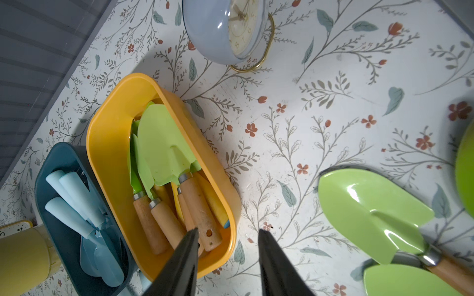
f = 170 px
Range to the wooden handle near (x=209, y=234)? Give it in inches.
7.5 in
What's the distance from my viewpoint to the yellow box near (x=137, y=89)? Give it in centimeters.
23.4 cm
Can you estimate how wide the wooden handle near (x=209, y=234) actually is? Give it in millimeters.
22 mm
